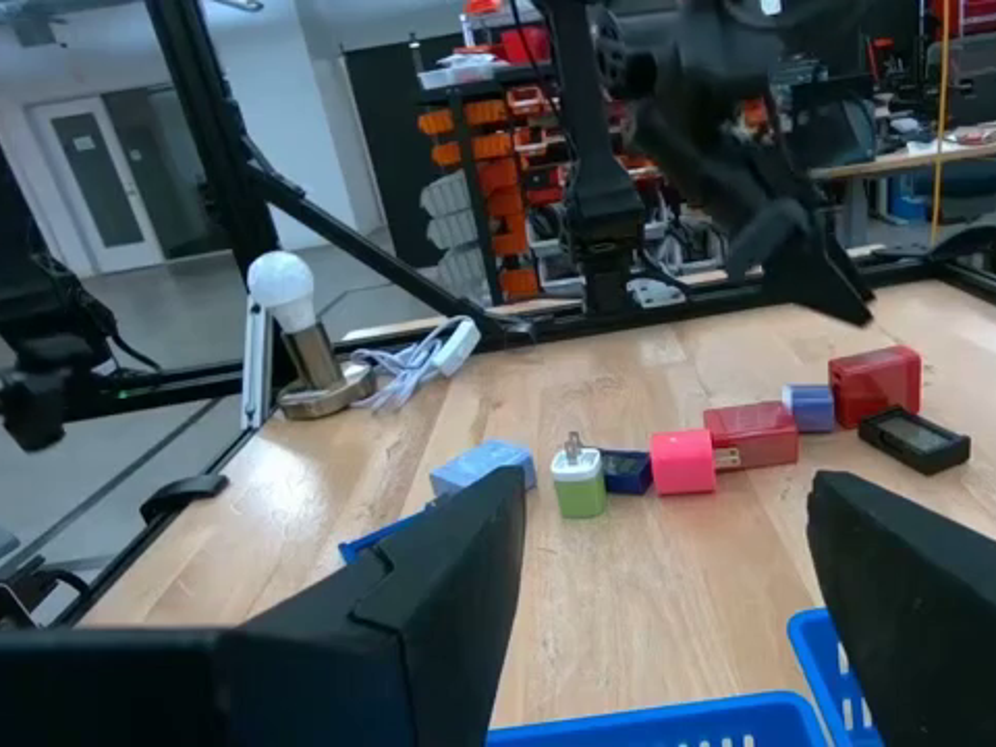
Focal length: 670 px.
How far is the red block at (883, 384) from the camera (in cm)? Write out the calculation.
Physical size: about 5.8 cm
Endpoints: (834, 394), (919, 377)
Size in pixels = sqrt((919 - 834)^2 + (394 - 377)^2) = 87 px
Depth = focal length * physical size / size in pixels = 670 * 5.8 / 87 = 44.7 cm
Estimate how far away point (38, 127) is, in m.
4.555
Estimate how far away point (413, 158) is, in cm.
443.2
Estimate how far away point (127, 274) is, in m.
4.985
